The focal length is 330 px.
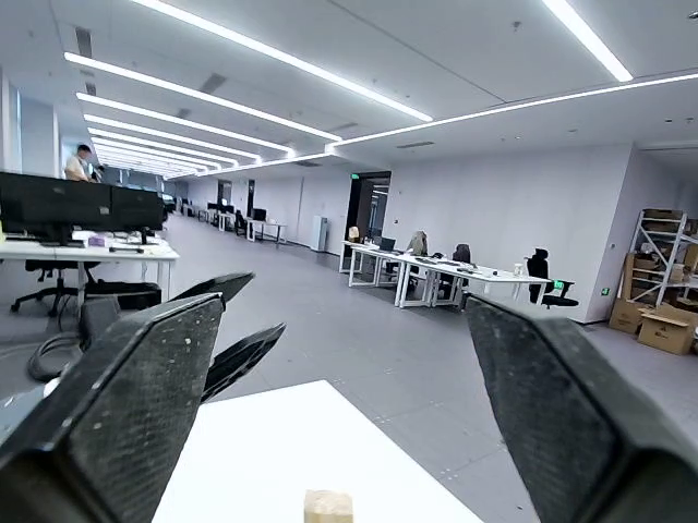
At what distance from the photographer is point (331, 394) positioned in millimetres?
799

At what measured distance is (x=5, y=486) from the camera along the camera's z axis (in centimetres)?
4.4

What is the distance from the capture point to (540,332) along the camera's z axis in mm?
66

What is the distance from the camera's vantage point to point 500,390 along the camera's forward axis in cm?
8.1

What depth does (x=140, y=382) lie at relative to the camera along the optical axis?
6.5 cm

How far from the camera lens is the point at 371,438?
26.00 inches

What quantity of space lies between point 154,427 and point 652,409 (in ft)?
0.29

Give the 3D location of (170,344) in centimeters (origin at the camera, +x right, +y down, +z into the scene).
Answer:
(-4.0, 1.4, 7.5)

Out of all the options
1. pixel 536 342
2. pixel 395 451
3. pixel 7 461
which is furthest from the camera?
pixel 395 451

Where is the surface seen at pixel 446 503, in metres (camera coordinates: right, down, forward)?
(0.160, 0.353, 0.527)

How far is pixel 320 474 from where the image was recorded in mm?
557

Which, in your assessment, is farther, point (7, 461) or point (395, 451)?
point (395, 451)

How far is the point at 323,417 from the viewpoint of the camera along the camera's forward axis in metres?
0.71

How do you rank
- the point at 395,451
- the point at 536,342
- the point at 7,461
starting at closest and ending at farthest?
the point at 7,461
the point at 536,342
the point at 395,451

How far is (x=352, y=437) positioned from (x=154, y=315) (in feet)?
2.17

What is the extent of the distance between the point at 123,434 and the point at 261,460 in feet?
1.95

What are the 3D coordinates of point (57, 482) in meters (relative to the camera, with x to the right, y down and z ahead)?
(-0.043, 0.030, 0.048)

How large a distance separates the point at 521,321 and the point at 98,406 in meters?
0.08

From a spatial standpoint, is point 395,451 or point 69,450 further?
point 395,451

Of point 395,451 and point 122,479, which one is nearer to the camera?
point 122,479

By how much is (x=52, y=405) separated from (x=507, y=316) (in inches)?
3.49

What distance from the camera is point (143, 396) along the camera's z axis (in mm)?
66
